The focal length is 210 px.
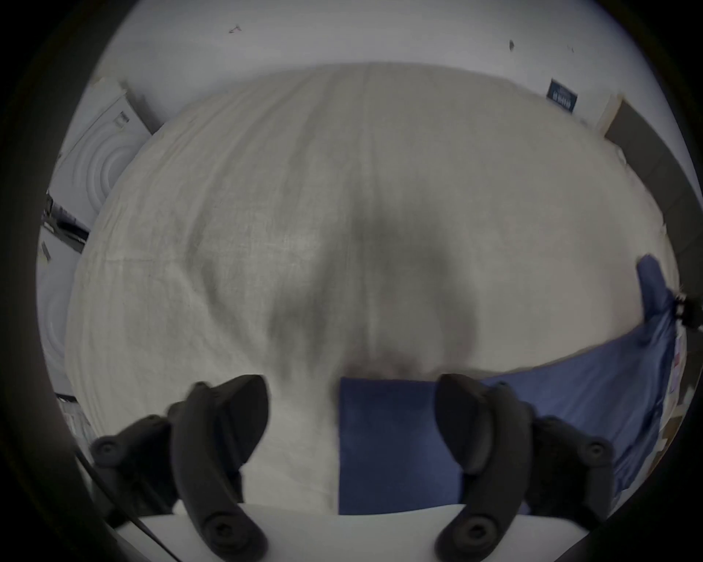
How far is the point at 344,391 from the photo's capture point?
0.117 metres

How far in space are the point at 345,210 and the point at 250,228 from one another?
8.4 cm

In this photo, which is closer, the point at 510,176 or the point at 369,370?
the point at 369,370

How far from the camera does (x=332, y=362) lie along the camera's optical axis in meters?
0.124

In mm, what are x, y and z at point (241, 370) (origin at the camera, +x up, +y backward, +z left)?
(-64, -127, 80)

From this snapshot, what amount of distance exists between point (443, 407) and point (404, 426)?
3.7 cm

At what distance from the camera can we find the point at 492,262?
0.135 metres

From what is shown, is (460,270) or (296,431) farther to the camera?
(460,270)

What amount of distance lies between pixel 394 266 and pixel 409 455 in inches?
5.06

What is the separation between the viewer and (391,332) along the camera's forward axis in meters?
0.127

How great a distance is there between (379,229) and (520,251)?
122 millimetres

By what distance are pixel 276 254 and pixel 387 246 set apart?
0.084m

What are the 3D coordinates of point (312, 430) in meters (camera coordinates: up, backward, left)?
(-0.097, -0.111, 0.026)

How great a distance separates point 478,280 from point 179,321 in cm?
25.0

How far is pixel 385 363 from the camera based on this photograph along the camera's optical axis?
121 millimetres

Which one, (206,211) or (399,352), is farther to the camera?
(206,211)

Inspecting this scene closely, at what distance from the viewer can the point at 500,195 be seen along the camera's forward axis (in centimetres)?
15.5

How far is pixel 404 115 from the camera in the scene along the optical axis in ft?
0.695

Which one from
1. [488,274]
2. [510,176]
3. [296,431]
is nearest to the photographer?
[296,431]

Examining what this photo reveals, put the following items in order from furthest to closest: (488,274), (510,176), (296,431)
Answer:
(510,176), (488,274), (296,431)

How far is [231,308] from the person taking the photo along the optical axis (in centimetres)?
14.2

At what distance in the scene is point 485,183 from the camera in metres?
0.161

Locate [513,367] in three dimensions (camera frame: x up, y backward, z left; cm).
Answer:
(-6.0, -10.9, -11.3)
